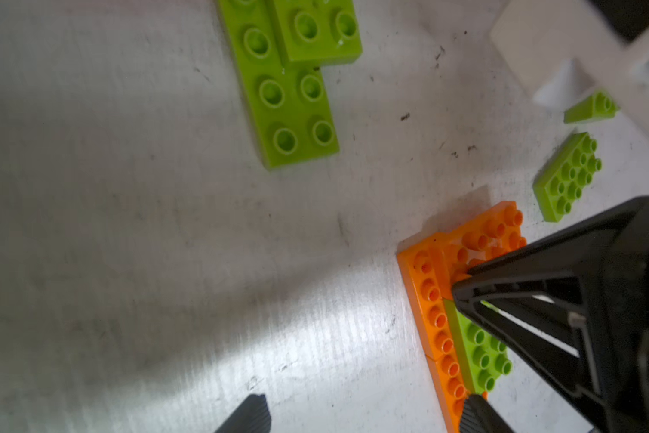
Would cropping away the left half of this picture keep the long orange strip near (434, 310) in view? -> yes
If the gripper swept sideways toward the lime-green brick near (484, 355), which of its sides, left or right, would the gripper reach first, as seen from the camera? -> left
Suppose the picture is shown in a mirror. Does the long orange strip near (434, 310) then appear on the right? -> no
